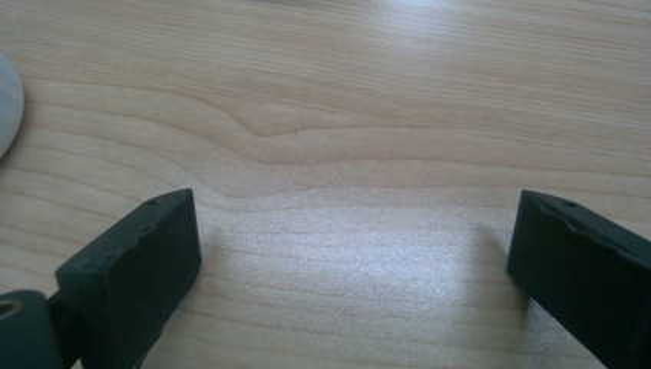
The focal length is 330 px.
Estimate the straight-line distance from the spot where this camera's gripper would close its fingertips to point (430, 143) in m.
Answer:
0.036

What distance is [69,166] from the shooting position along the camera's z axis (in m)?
0.115

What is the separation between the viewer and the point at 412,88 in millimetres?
130

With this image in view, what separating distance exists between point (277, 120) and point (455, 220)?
0.071 m

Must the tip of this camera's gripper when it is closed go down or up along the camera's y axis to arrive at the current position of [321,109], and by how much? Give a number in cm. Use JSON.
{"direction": "up", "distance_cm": 3.4}

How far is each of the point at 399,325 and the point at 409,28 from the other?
120 mm

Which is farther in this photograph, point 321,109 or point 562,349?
point 321,109

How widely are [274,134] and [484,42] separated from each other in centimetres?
9.8

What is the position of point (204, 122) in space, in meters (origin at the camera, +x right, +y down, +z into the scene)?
(-0.044, -0.023, 0.123)

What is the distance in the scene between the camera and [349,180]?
0.113 m

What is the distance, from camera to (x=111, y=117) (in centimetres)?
12.4

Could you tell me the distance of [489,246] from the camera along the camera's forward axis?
103 millimetres

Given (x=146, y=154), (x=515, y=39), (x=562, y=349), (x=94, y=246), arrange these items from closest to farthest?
(x=94, y=246) → (x=562, y=349) → (x=146, y=154) → (x=515, y=39)

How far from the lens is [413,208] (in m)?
0.108

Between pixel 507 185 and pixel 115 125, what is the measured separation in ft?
0.462

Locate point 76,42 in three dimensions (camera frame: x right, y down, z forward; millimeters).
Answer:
(-106, -61, 141)

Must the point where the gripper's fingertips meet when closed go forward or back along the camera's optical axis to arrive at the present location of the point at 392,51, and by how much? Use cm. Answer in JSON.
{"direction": "forward", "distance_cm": 2.6}

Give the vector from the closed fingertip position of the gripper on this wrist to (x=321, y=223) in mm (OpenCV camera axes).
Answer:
(-10, 6, -6)

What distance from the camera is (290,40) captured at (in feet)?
0.464

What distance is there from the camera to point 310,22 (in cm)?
14.6

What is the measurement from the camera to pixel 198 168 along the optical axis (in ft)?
0.377

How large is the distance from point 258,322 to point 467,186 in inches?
3.09

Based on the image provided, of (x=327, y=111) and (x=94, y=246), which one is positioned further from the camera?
(x=327, y=111)

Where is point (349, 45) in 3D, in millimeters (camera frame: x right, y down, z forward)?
(10, -58, 140)

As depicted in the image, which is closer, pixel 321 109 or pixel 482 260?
pixel 482 260

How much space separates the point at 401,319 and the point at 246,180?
0.213ft

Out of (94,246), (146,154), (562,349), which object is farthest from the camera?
(146,154)
